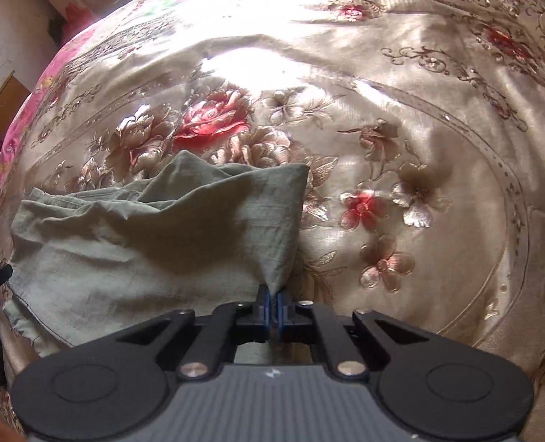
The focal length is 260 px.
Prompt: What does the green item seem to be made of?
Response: Cloth

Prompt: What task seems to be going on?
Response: The gripper seems to be handling or folding a piece of cloth.

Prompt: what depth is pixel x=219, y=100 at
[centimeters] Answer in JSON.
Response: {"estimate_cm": 28}

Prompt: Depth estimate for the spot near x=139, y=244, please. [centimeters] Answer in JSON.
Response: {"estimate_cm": 18}

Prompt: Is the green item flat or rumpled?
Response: Folded and rumpled

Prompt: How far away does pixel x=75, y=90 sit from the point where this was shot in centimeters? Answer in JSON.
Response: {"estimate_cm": 41}

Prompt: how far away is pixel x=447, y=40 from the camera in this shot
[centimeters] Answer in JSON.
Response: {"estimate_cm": 25}

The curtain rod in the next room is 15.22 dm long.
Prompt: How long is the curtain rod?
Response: 15.22 dm

